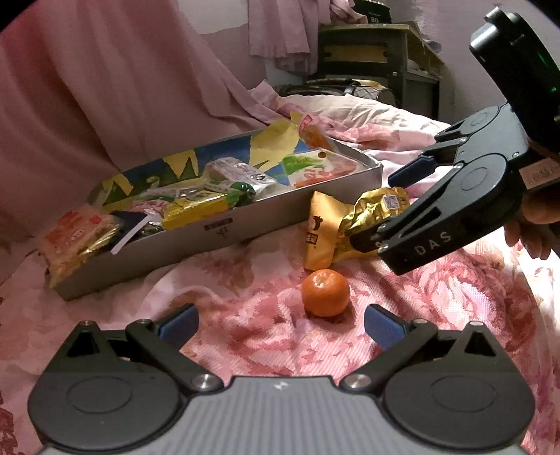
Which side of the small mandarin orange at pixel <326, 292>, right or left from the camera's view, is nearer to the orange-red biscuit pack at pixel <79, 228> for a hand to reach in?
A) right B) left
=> B) left
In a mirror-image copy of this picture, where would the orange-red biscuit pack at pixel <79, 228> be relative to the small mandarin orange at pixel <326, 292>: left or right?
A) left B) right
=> B) right
